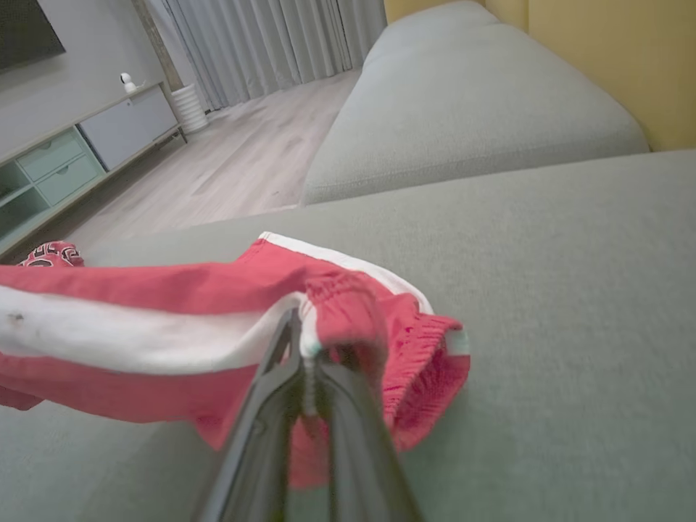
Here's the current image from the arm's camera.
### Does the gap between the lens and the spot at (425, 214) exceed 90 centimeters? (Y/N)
N

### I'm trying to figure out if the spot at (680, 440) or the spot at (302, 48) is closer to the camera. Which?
the spot at (680, 440)

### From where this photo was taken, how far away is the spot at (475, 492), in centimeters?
18.8 centimeters

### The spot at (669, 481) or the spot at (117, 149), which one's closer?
the spot at (669, 481)

